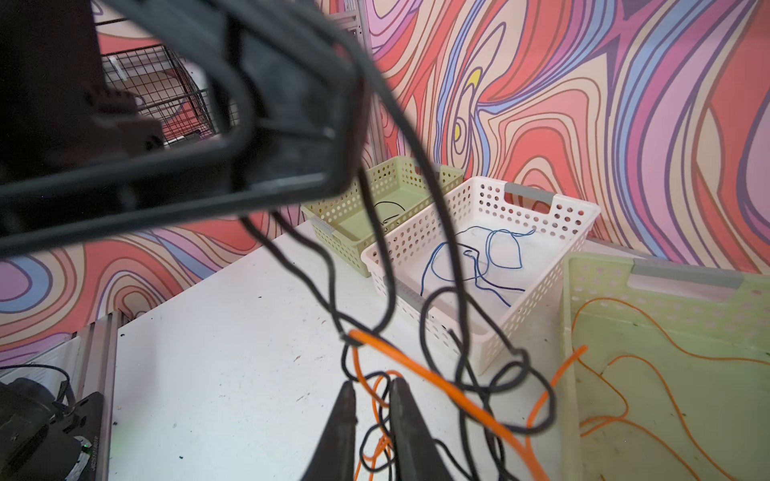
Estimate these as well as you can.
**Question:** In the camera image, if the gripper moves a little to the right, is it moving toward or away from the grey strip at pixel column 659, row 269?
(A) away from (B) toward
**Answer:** B

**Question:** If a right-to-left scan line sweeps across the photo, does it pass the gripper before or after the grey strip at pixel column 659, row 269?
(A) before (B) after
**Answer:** B

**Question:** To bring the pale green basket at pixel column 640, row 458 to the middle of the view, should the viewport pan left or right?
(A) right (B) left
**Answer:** A

